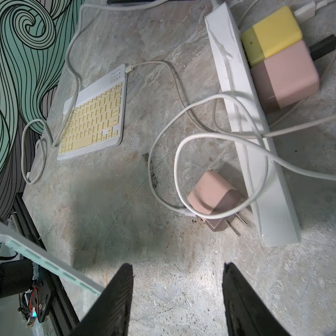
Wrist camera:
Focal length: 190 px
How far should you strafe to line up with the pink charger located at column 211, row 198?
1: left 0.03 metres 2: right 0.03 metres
2
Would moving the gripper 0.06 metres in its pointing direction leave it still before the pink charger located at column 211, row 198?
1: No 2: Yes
2
